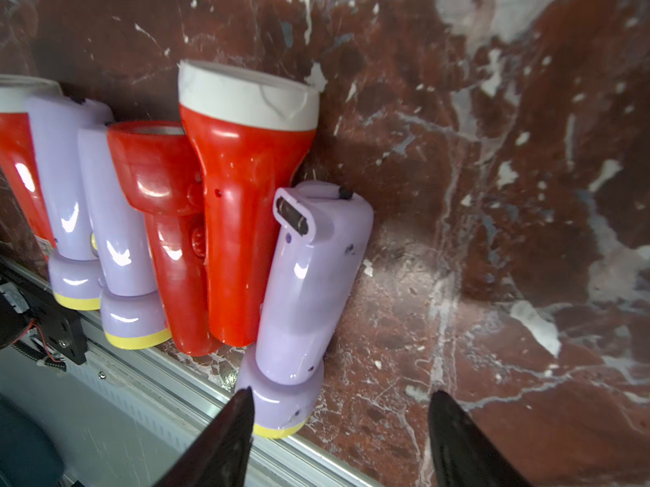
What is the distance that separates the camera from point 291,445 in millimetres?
216

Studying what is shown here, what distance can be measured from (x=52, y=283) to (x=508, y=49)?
269 mm

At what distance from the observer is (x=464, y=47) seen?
0.299 ft

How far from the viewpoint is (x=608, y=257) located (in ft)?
0.30

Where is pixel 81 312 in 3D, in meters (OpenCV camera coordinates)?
(-0.246, 0.065, 0.291)

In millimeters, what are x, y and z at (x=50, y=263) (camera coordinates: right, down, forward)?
(-175, 12, 184)

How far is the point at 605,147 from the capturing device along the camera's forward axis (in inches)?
3.30

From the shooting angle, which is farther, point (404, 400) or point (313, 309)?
point (404, 400)

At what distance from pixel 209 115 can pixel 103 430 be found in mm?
488

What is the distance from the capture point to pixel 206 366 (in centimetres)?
22.9

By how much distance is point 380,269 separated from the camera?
13.3 cm

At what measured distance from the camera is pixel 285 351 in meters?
0.13

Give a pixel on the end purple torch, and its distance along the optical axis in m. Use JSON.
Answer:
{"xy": [312, 270], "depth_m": 0.108}

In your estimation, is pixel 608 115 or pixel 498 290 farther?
pixel 498 290

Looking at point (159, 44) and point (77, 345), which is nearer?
point (159, 44)

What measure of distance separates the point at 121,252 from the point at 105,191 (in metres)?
0.03

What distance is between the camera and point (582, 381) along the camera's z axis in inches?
4.32

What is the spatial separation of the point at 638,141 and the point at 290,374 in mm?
154
